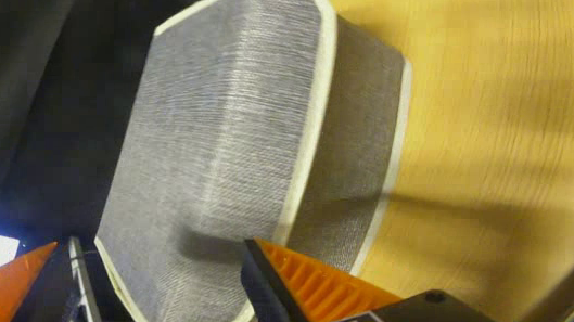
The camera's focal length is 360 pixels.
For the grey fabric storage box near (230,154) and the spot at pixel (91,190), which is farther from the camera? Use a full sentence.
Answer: Between the grey fabric storage box near (230,154) and the spot at pixel (91,190), the object deeper in the scene is the spot at pixel (91,190).
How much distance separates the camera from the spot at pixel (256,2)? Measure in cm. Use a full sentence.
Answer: The distance between the lens and the spot at pixel (256,2) is 18.6 centimeters.
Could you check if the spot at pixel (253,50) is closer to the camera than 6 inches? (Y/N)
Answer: N
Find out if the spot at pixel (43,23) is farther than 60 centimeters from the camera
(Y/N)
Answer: Y
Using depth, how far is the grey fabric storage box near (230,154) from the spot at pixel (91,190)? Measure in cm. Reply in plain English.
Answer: Straight-line distance, the grey fabric storage box near (230,154) to the spot at pixel (91,190): 95.9 centimeters.
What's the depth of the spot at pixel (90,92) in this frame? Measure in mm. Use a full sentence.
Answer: Along the camera's viewing axis, the spot at pixel (90,92) is 888 millimeters out.
